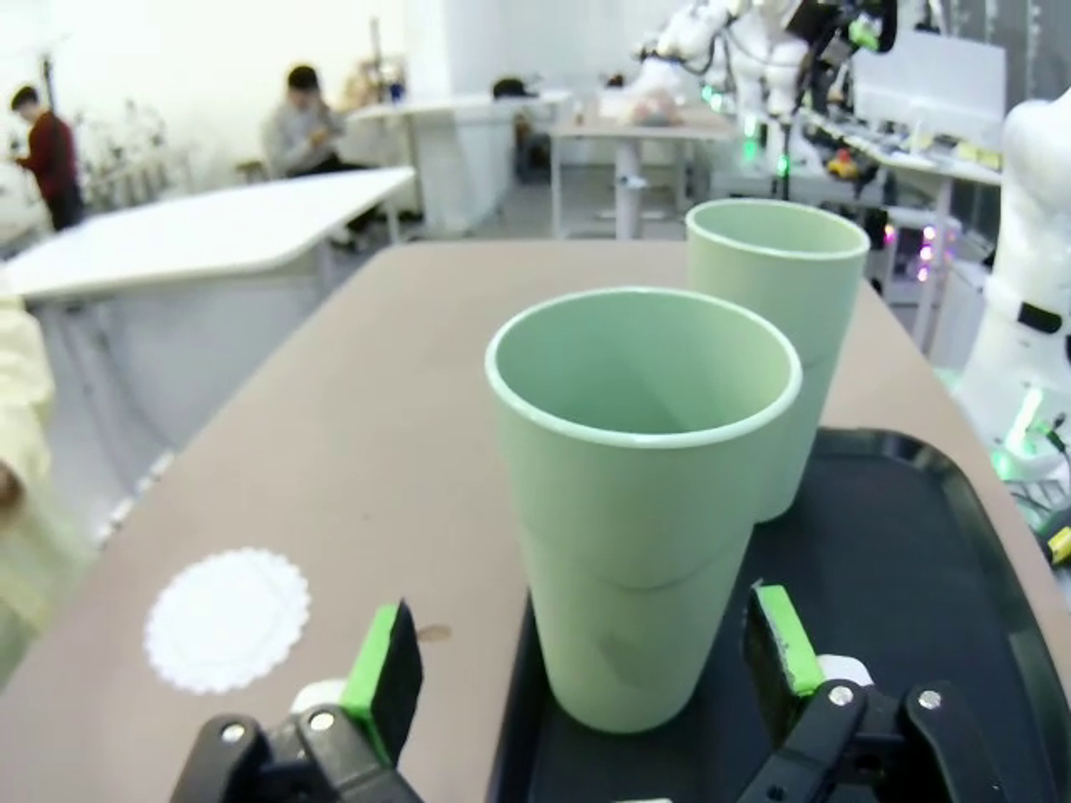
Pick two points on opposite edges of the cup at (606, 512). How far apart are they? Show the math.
Actual size ≈ 7.1 cm
Opposite edges: (521, 530), (764, 481)
Size in pixels = sqrt((764 - 521)^2 + (530 - 481)^2) = 248 px
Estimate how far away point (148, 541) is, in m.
0.336
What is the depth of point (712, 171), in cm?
199.5
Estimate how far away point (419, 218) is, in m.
3.789
